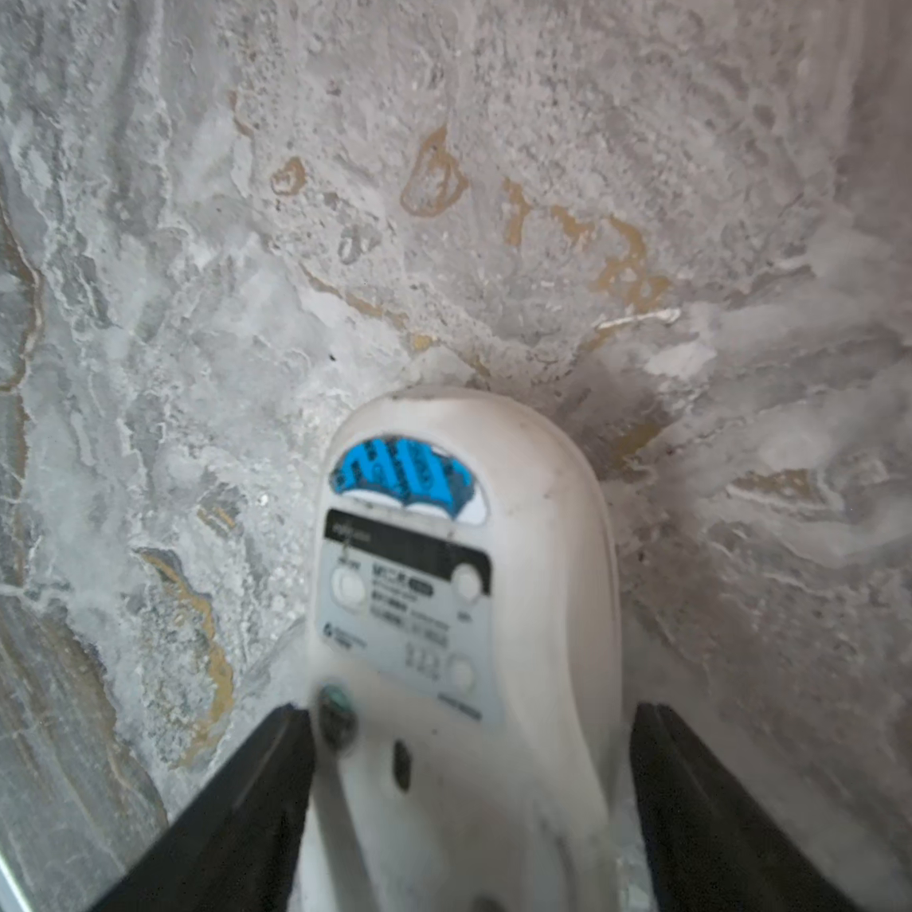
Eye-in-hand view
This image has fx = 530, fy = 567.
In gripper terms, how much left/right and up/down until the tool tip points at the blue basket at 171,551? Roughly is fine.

The camera can't see the blue basket from here.

